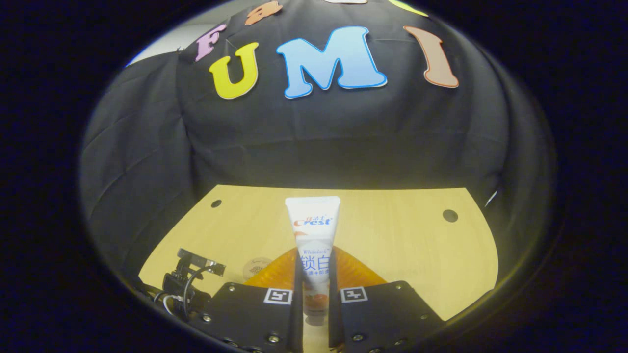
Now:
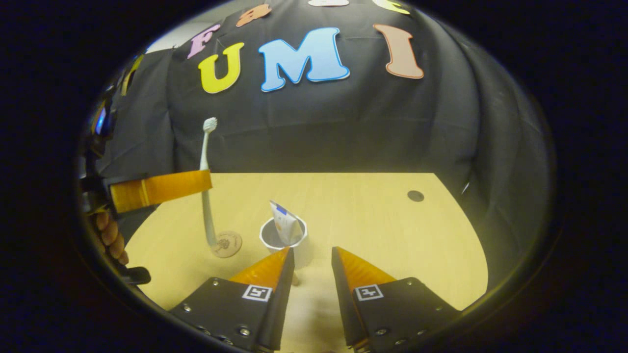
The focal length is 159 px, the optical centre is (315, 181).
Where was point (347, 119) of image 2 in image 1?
[384, 132]
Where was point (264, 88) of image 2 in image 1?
[288, 94]
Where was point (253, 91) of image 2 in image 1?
[276, 97]
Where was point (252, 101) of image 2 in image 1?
[275, 109]
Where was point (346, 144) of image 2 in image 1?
[382, 159]
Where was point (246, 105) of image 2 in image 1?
[269, 113]
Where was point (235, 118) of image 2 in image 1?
[257, 127]
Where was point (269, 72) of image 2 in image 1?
[292, 76]
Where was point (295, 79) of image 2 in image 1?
[324, 85]
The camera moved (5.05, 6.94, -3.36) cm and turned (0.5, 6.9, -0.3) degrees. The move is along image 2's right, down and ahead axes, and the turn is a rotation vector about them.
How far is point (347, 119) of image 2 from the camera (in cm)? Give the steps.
Same point in image 1: (384, 132)
Lens distortion: too large to triangulate
Depth ≈ 48.3 cm
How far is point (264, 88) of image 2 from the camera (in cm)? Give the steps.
Same point in image 1: (288, 94)
Lens distortion: too large to triangulate
Depth ≈ 48.6 cm
